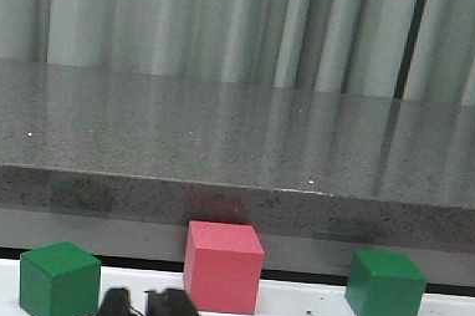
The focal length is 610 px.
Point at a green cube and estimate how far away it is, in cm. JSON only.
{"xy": [59, 274], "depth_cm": 46.4}
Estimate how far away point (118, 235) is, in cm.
58.8
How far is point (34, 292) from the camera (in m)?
0.48
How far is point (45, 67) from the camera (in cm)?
110.0
